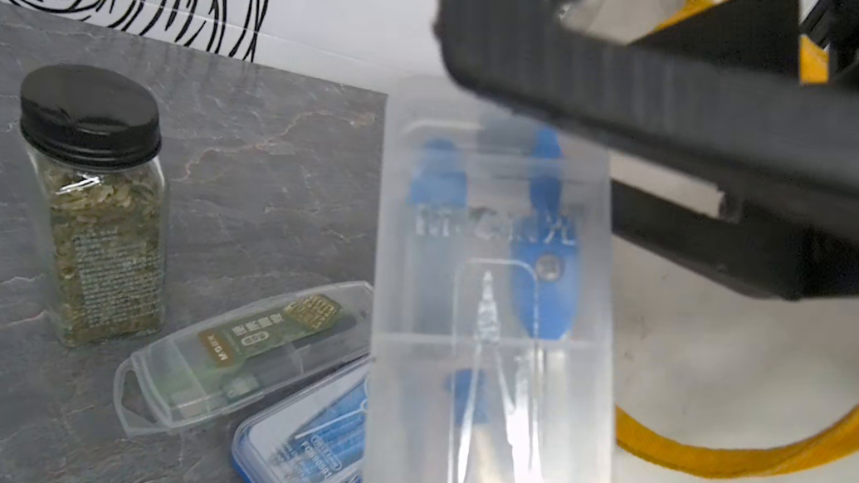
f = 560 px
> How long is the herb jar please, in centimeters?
10.7 cm
